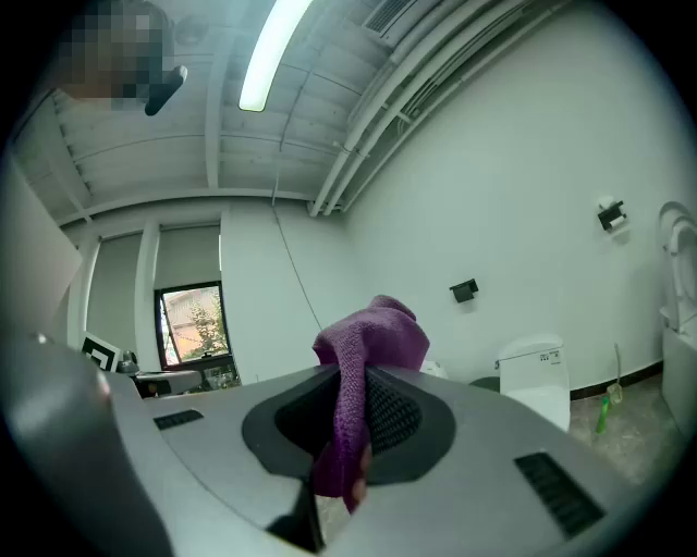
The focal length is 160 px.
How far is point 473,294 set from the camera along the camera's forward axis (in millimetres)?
1096

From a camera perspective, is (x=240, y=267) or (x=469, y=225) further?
(x=240, y=267)

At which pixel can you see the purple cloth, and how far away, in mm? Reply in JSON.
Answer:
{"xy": [368, 337], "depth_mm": 108}

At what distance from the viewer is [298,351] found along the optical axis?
1.432 meters

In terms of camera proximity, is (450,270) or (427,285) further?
(427,285)

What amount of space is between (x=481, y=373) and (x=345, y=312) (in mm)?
1452

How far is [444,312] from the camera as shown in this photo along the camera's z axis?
51.56 inches

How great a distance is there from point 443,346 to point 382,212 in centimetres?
150.0

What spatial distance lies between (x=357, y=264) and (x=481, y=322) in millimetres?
1545

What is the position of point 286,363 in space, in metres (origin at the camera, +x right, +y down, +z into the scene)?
(-0.569, 0.754, 1.339)

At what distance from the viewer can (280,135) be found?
1248mm

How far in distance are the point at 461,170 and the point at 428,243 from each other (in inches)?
26.29

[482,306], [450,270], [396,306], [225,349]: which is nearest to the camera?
[396,306]

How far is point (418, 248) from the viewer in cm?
144.7

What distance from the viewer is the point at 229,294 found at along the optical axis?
1.289 meters

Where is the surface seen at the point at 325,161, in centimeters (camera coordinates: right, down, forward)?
(-30.2, -143.6, 172.2)

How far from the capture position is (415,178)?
1.340m

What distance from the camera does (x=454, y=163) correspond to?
102.7 centimetres
